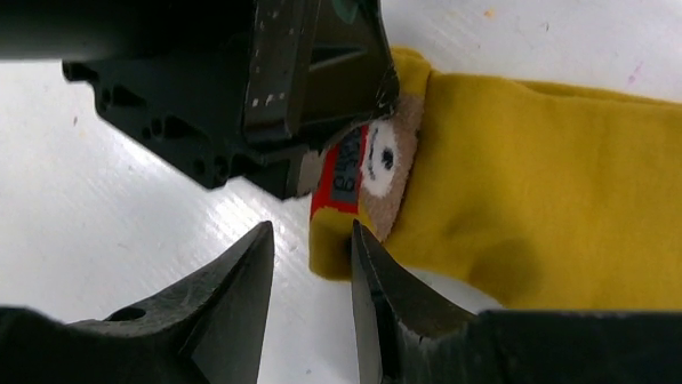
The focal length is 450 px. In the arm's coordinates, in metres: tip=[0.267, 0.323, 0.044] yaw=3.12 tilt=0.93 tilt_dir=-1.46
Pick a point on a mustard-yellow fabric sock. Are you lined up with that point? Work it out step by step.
Mustard-yellow fabric sock: pixel (534, 192)
Going straight down, the gripper lands at: (323, 229)
Error right in the image ≈ 0.078 m
Error up in the image ≈ 0.014 m
Image right, in the arm's axes = (cos(yaw), sin(yaw)) = (cos(3.12), sin(3.12)) = (-1.000, 0.022)
Image up, in the arm's axes = (-sin(yaw), cos(yaw)) = (-0.022, -1.000)
Move = error right · image right + error up · image up = 0.078 · (-1.000, 0.022) + 0.014 · (-0.022, -1.000) = (-0.078, -0.012) m
New position = tip + move = (0.267, 0.323) + (-0.078, -0.012) = (0.189, 0.311) m
Length of the move = √((-0.078)² + (-0.012)²) = 0.079 m
Lined up (within 0.02 m)? 0.079 ≥ 0.02, so no
